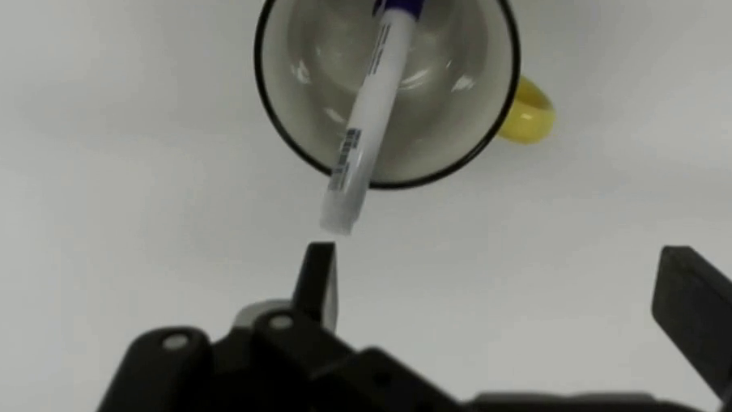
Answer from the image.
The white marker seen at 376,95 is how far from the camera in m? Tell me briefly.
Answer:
Depth: 0.227 m.
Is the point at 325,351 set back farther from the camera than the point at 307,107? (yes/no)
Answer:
no
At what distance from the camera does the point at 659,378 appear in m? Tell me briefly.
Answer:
0.403 m.
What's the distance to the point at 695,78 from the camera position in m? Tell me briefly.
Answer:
Approximately 0.297 m.
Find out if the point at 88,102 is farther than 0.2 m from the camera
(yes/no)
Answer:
yes
